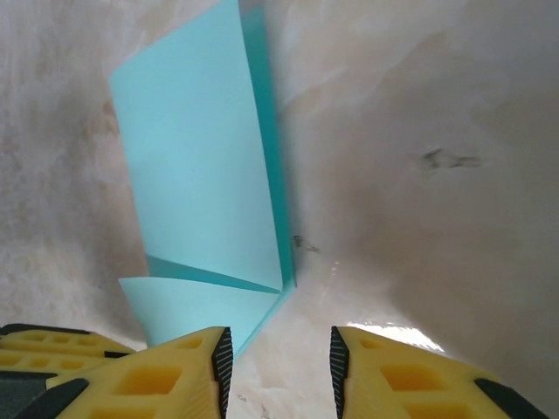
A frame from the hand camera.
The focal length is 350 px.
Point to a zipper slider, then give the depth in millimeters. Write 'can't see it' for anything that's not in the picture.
can't see it
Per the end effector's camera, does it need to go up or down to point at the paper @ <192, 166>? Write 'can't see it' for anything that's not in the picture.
up
